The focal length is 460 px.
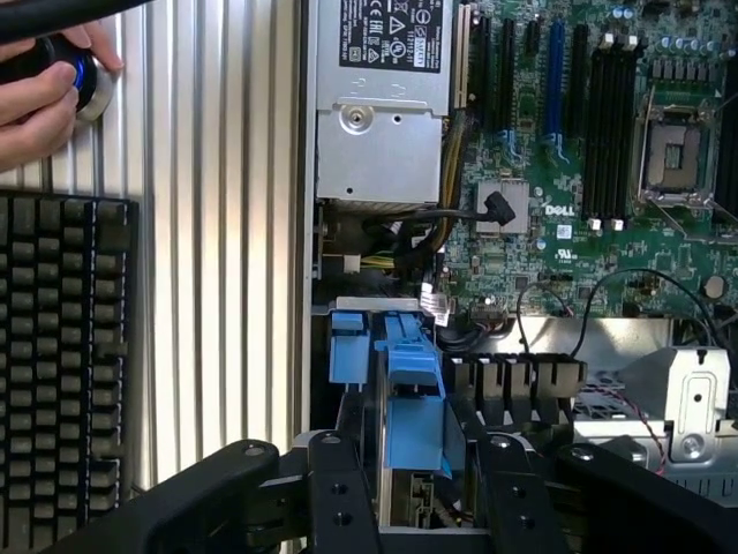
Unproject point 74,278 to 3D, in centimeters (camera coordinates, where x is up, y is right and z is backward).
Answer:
(0.3, -22.8, -34.9)

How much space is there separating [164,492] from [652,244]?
0.441 metres

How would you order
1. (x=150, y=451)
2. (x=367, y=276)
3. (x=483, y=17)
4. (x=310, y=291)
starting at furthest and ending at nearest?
1. (x=150, y=451)
2. (x=483, y=17)
3. (x=367, y=276)
4. (x=310, y=291)

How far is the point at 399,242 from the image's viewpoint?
0.372 meters

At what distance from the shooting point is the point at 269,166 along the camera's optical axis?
38.7cm

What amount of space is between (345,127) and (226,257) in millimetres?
208

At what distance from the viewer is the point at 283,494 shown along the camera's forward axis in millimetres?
97

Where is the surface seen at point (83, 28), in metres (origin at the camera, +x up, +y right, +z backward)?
(0.191, -0.215, -0.338)

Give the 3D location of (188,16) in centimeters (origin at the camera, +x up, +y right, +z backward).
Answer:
(21.8, -14.8, -36.9)

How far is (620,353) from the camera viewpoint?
42.4 centimetres

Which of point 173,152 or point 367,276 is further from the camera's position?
point 173,152

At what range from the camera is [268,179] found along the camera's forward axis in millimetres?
389

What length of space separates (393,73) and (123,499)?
401 mm

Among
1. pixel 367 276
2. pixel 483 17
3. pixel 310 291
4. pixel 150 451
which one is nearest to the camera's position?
pixel 310 291

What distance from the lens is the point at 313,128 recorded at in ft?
0.722

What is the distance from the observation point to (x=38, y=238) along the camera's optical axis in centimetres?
34.6

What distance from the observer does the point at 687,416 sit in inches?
13.13

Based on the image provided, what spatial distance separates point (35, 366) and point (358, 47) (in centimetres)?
34.3

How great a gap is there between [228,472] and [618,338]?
42.3 cm

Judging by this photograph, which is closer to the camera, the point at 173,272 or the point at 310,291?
the point at 310,291

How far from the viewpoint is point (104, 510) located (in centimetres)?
36.8

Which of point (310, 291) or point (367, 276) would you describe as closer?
point (310, 291)

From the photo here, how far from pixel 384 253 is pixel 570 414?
17.8 cm
